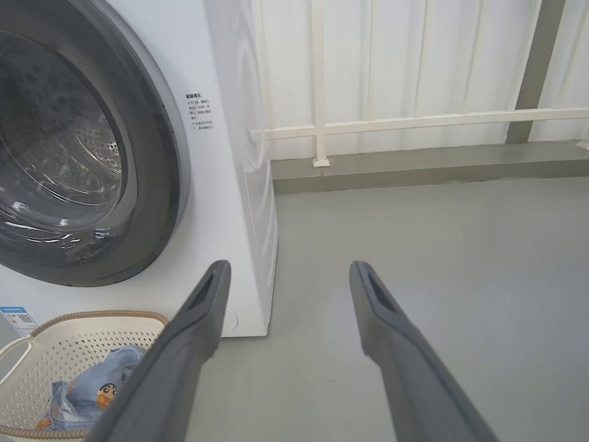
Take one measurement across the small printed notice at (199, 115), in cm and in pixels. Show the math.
Real size ≈ 4.6 cm
Edge pixels: (197, 92), (201, 129)
Size in pixels = √((201 − 197)² + (129 − 92)²) = 37 px
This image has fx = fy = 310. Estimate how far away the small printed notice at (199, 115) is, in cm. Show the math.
Distance = focal length × real size ÷ size in pixels = 310 × 4.6 ÷ 37 = 38.5 cm
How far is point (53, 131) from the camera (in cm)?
47.0
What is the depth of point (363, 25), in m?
1.059
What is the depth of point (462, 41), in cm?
105.5
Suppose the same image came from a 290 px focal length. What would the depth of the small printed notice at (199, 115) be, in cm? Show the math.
Distance = focal length × real size ÷ size in pixels = 290 × 4.6 ÷ 37 = 36.1 cm
